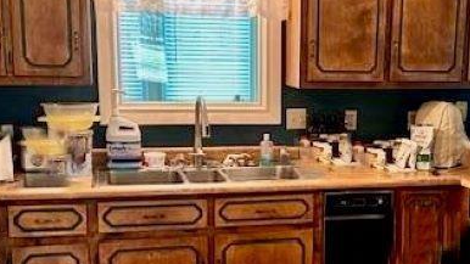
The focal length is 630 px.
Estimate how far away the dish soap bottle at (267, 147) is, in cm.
351.6
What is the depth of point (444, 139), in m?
3.449
